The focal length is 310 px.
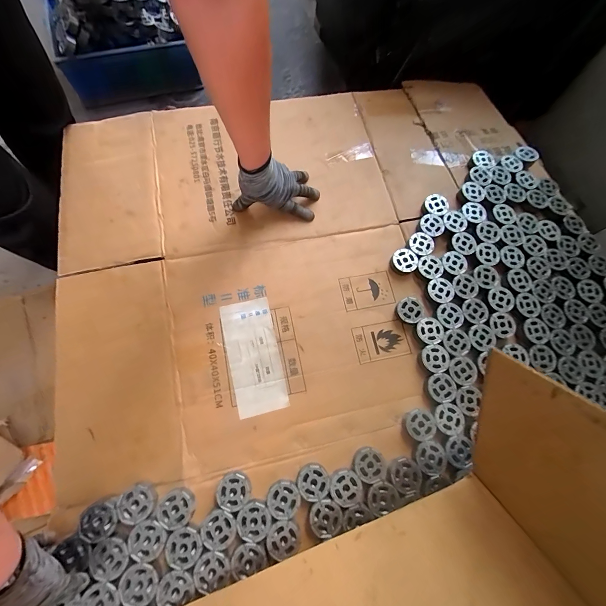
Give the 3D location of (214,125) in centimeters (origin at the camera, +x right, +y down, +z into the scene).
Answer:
(-20.7, -41.6, 72.6)

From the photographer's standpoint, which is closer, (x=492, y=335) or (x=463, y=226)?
(x=492, y=335)

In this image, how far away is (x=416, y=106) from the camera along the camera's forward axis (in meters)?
0.795

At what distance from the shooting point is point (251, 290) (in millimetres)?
605

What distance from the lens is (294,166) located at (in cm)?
79.5

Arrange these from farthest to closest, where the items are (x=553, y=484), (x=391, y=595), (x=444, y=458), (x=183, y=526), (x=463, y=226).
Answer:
(x=463, y=226)
(x=444, y=458)
(x=183, y=526)
(x=391, y=595)
(x=553, y=484)

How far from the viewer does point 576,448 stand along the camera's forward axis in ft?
0.930

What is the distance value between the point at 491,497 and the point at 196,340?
0.506 m

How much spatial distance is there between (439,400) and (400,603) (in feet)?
0.975

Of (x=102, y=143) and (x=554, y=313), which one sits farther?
(x=102, y=143)

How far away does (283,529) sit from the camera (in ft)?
1.547

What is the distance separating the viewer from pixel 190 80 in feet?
3.220

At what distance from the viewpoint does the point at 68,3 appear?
79.8cm

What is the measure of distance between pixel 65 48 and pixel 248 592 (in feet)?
4.131

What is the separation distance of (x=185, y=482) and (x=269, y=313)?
1.025 feet

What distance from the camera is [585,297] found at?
25.02 inches

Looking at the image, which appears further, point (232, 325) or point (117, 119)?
point (117, 119)

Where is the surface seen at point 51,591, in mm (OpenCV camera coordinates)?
(-301, 346, 370)

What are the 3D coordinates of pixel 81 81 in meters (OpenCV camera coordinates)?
(-0.658, -0.658, 0.915)

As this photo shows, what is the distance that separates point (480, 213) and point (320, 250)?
36.3 centimetres

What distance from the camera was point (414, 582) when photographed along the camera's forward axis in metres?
0.354

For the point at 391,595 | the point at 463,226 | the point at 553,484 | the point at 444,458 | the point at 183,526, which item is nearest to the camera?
the point at 553,484

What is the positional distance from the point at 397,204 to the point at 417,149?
187 mm
